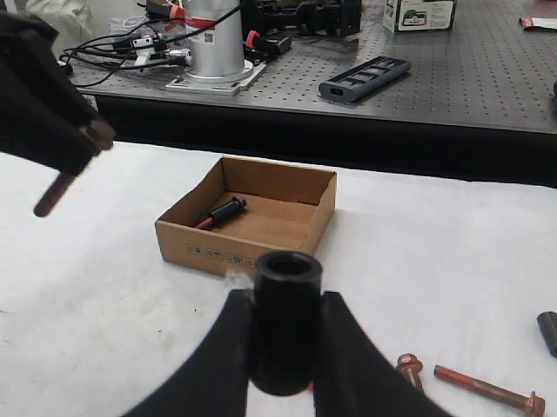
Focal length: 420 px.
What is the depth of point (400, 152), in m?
0.620
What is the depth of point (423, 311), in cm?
38.1
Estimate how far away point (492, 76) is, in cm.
74.1
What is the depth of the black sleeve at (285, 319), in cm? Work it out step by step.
Real size ≈ 3.6 cm
Edges: (280, 396), (291, 251)
Size in the image = √((291 − 280)² + (396 − 251)²) = 145 px
Depth = focal length × real size / size in the image = 420 × 3.6 / 145 = 10.4 cm
